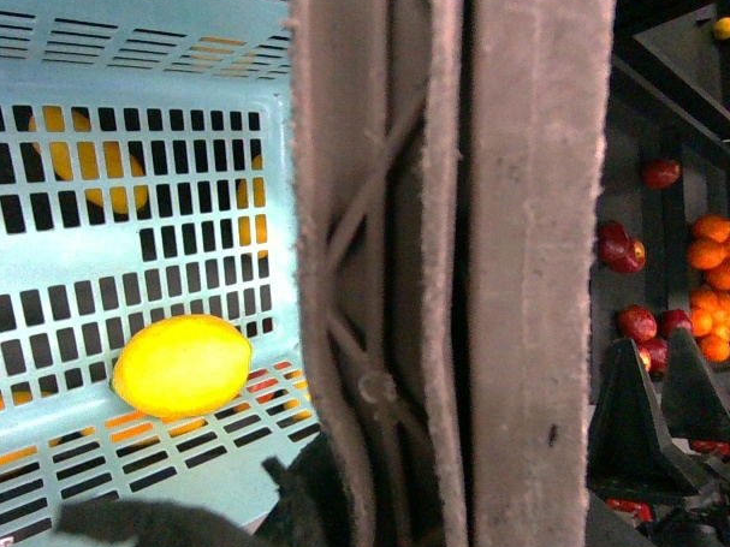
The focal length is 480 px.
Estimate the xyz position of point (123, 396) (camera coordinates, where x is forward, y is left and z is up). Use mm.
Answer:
(295, 150, -76)

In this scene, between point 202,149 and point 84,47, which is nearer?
point 84,47

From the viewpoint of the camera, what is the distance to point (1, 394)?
0.28 metres

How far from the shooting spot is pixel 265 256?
368mm

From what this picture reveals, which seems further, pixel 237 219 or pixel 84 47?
pixel 237 219

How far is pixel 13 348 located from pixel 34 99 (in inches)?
5.63

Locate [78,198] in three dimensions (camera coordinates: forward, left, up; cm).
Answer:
(28.2, 16.9, 4.4)

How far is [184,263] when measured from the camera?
32.8 centimetres

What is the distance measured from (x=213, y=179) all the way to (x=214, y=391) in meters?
0.14

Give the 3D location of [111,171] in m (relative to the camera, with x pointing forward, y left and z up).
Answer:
(0.292, 0.155, 0.062)

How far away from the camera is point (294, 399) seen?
32.5 cm

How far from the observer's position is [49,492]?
0.24 m

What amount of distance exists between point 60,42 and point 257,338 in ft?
0.74

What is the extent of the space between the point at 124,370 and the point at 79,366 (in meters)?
0.03

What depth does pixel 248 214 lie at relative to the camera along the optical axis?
35.2 cm

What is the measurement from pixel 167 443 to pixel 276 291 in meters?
0.14

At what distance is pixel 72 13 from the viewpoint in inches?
7.14

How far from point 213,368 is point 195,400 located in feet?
0.07

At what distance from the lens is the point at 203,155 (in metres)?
0.32

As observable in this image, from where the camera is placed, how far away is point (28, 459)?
26.8 centimetres
